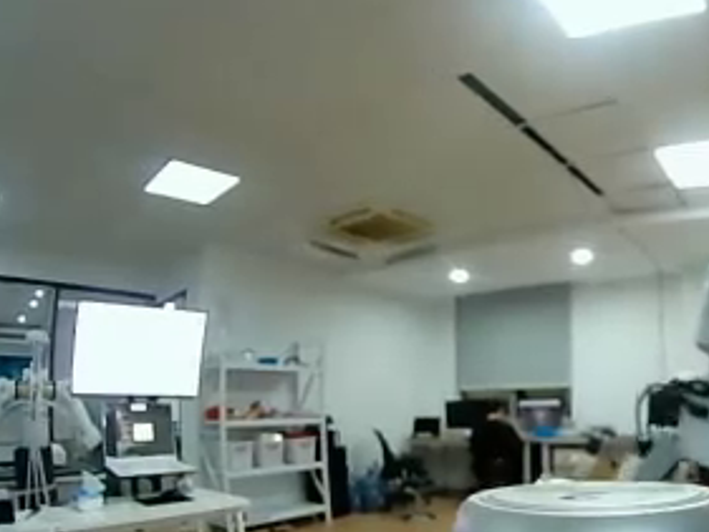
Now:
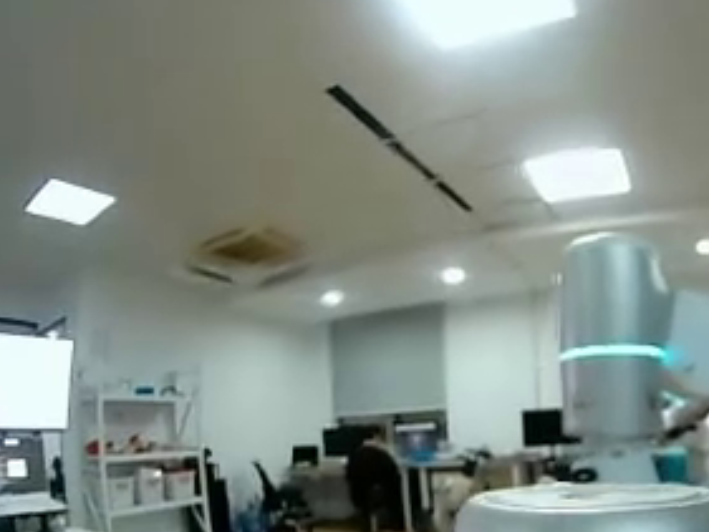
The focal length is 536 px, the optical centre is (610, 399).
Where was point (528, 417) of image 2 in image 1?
[653, 398]
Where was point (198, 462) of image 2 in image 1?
[319, 429]
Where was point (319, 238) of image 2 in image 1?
[446, 218]
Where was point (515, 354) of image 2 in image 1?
[642, 335]
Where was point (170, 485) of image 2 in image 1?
[290, 449]
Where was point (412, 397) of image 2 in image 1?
[537, 373]
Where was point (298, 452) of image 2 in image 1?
[421, 423]
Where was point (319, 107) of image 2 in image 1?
[448, 94]
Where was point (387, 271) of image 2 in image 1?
[515, 251]
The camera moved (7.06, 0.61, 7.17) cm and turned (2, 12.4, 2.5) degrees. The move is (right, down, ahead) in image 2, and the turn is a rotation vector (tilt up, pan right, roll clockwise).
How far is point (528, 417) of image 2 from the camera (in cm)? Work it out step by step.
In image 1: (653, 398)
Lens distortion: small
With the camera's turn undone = (653, 398) rotated by (-2, -12.4, -2.5) degrees = (537, 417)
Parallax in x = 537 - 528 = 9 px, too small to triangulate
Depth ~ 476.1 cm
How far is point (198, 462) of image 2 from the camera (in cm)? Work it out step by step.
In image 1: (319, 429)
Lens distortion: too large to triangulate
Depth ~ 371.9 cm
